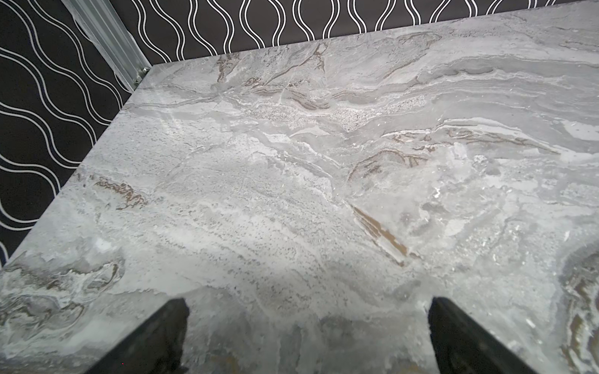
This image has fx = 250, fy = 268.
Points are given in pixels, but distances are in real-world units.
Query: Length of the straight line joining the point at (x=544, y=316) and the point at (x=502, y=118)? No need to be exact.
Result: 0.15 m
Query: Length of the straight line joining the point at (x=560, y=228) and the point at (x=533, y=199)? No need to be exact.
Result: 0.02 m
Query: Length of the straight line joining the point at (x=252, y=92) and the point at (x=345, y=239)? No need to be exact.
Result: 0.21 m
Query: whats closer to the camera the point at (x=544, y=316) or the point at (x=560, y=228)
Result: the point at (x=544, y=316)
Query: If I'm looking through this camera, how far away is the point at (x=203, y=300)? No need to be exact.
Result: 0.17 m
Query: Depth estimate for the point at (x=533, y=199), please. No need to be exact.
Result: 0.16 m
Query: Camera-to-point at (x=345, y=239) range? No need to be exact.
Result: 0.17 m
